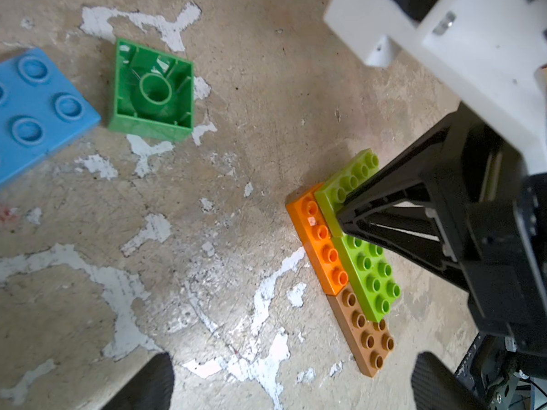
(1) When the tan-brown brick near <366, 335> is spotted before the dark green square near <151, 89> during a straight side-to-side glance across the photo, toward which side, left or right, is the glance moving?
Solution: Left
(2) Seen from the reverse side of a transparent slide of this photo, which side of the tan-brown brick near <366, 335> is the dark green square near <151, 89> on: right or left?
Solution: Right
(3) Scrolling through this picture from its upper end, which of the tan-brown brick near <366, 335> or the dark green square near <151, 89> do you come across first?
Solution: The dark green square
